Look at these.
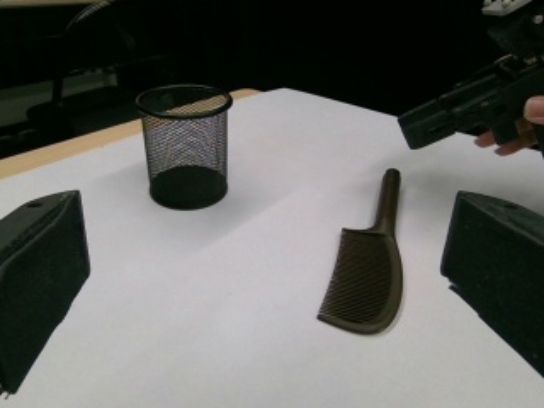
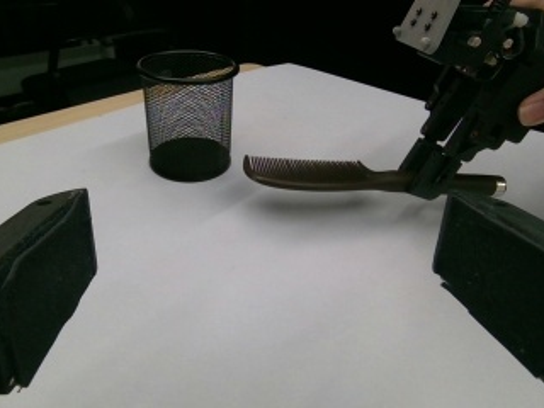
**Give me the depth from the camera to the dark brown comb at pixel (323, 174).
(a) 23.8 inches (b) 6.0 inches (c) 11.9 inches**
c

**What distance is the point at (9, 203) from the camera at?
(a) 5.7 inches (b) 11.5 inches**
b

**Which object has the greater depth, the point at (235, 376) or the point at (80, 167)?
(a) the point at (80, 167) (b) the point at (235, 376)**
a

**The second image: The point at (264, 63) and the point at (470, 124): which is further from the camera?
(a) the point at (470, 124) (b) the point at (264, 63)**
b

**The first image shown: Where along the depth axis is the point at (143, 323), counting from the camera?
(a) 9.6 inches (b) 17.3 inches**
a

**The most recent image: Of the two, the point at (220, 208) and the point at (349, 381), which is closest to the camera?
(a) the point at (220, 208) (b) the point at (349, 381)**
b

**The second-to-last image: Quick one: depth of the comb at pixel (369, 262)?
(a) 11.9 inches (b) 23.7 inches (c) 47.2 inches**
a

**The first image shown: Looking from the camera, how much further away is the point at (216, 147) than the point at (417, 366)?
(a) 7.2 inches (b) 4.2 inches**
b

